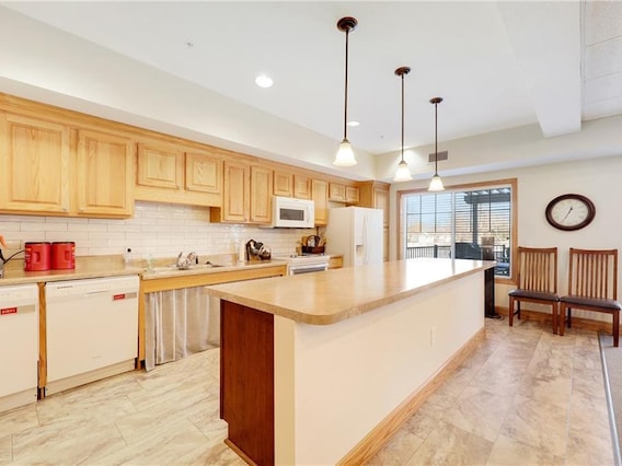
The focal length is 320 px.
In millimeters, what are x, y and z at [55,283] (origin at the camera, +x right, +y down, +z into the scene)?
(-1866, 371, 2288)

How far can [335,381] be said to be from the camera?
1.55m

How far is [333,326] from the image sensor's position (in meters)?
1.54

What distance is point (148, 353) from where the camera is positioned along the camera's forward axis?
9.04ft

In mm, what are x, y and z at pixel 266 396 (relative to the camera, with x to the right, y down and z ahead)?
(-214, 784, 1519)

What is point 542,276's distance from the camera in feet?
14.0

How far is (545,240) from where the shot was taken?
173 inches

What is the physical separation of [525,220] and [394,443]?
3.99 m

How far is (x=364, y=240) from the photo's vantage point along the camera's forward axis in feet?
16.5

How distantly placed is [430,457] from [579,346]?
2.75 metres

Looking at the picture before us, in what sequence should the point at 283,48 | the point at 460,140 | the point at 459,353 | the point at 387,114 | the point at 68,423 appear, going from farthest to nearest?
1. the point at 460,140
2. the point at 387,114
3. the point at 459,353
4. the point at 283,48
5. the point at 68,423

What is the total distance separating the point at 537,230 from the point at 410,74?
312cm

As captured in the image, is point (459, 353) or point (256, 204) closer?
point (459, 353)

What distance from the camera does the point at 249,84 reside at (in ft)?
9.92

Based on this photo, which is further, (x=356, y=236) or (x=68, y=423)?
(x=356, y=236)

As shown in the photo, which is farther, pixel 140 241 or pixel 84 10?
pixel 140 241

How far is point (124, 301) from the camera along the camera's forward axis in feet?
8.62

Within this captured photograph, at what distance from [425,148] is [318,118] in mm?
1987

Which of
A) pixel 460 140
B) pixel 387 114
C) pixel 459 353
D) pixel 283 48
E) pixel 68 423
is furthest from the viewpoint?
pixel 460 140

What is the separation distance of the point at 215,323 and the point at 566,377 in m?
3.18

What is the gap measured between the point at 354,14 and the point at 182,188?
224 cm

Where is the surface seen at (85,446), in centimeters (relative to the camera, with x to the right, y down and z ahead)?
(-128, 122, 179)

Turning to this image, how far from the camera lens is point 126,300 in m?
2.64
